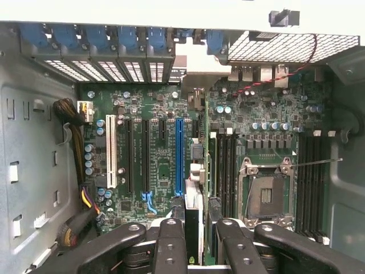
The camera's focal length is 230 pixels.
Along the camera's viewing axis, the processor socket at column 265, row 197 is 297 millimetres out.
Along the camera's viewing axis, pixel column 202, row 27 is 128 millimetres out.
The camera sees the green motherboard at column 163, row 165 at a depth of 282 millimetres.
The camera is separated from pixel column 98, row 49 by 162 millimetres.
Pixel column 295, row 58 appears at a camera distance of 237 millimetres.
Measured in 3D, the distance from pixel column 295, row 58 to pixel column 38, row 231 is 293 millimetres.
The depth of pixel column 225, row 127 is 284 millimetres.
